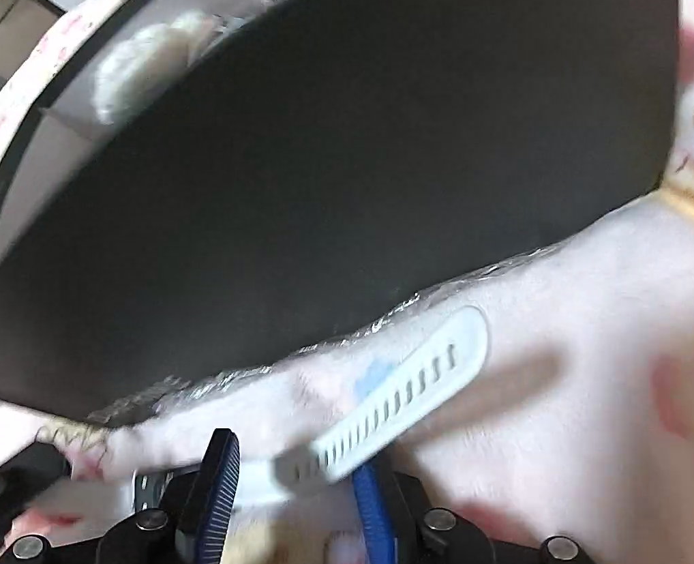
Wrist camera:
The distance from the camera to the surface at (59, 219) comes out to 79 mm.
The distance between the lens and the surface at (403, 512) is 80 mm.
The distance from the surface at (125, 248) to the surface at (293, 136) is 49 mm.
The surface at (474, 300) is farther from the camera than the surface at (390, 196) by 32 mm.
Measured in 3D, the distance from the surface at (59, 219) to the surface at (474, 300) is 120 mm.
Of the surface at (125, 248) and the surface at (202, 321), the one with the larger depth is the surface at (202, 321).
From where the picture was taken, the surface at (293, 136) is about 81 mm away.
